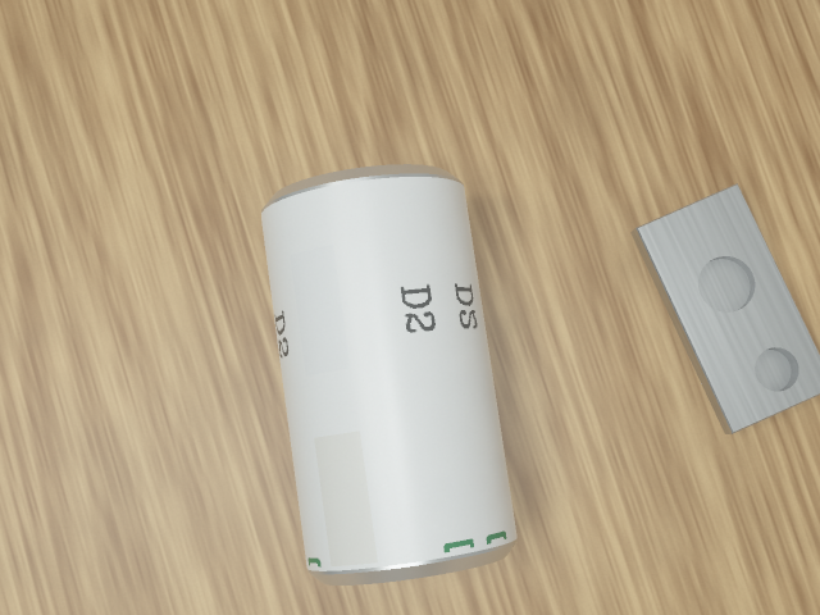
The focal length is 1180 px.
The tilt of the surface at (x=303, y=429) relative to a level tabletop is 56°.
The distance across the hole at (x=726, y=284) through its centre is 1.9 cm.
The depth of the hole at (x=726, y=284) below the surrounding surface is 0.6 cm.
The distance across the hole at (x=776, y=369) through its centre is 1.5 cm.
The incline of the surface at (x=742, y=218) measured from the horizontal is 0°.
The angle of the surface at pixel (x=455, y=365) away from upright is 51°.
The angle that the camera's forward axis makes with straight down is 7°.
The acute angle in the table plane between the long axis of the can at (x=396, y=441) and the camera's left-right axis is 82°.
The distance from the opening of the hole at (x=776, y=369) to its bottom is 0.8 cm.
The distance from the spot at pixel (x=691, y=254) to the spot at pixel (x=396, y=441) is 13.0 cm.
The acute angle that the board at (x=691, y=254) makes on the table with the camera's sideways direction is 66°.
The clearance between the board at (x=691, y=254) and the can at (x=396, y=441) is 6.1 cm.
